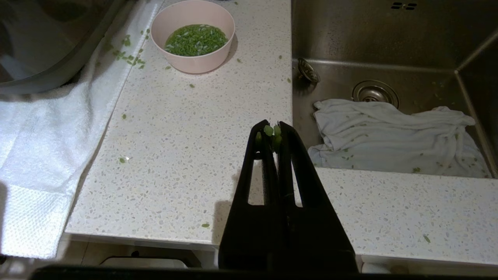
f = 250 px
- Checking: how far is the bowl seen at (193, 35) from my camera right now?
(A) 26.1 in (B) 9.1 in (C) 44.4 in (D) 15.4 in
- (D) 15.4 in
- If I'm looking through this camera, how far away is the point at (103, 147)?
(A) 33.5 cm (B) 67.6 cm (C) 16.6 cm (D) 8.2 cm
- (A) 33.5 cm
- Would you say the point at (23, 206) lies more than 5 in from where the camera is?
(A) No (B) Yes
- (B) Yes
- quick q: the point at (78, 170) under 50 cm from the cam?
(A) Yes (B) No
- (A) Yes
